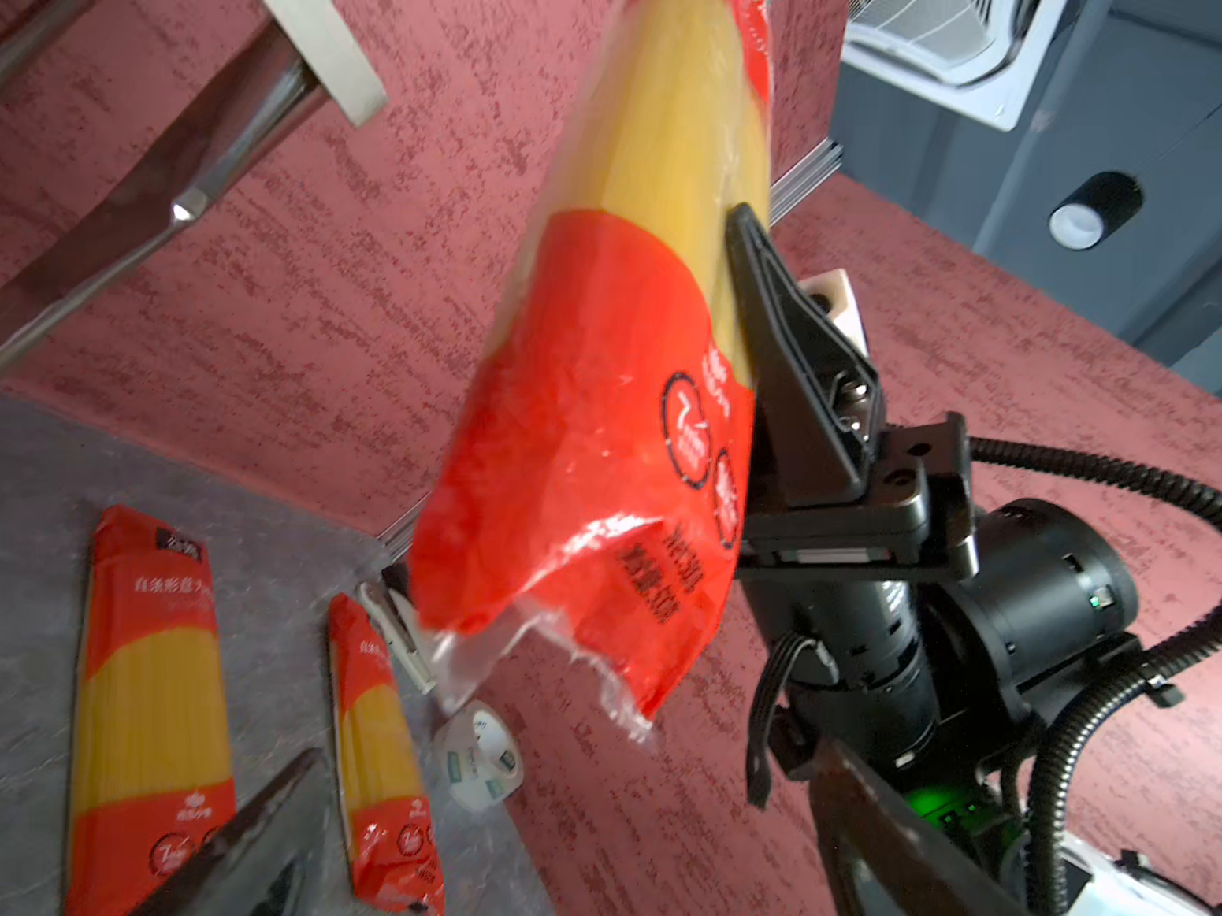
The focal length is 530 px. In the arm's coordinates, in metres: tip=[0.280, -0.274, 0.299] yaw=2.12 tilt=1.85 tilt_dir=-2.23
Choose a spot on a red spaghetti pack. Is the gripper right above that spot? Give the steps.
Red spaghetti pack: pixel (585, 509)
Going straight down, the gripper lands: below the picture
Offset right in the picture ≈ -0.034 m
Offset up in the picture ≈ -0.017 m, ignoring height (the point only appears above the landing spot because of the viewpoint)
Picture right, in the arm's axes = (cos(yaw), sin(yaw)) = (cos(2.12), sin(2.12)) = (-0.522, 0.853)
Picture up, in the arm's axes = (-sin(yaw), cos(yaw)) = (-0.853, -0.522)
Move = offset right × picture right + offset up × picture up = -0.034 × (-0.522, 0.853) + (-0.017) × (-0.853, -0.522) = (0.032, -0.020) m
Target = tip + move = (0.280, -0.274) + (0.032, -0.020) = (0.312, -0.294) m
Length of the move = √(0.032² + (-0.020)²) = 0.038 m
Lined up (within 0.02 m)? 0.038 ≥ 0.02, so no
